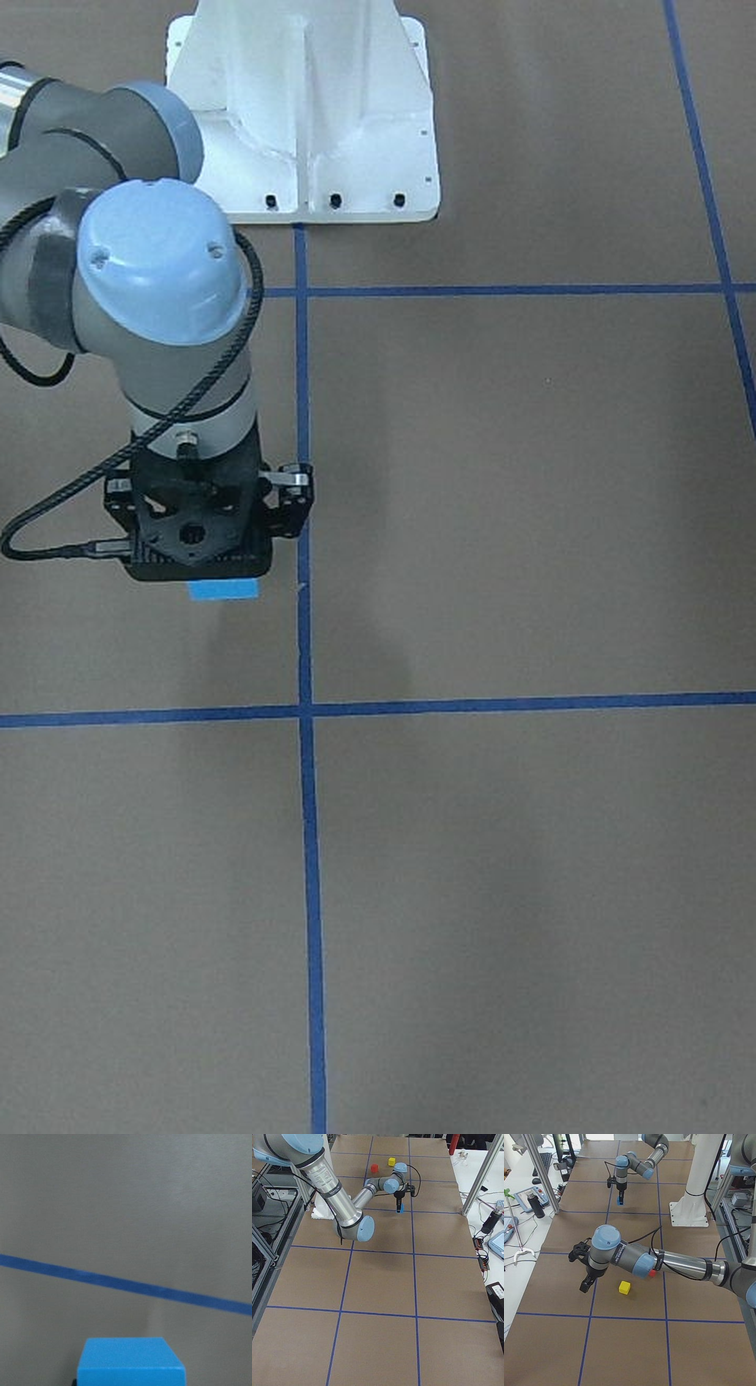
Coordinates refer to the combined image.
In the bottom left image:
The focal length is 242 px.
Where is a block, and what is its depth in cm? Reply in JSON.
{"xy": [131, 1363], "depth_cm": 12.4}
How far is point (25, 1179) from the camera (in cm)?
21.5
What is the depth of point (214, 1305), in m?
0.208
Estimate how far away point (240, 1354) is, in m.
0.208
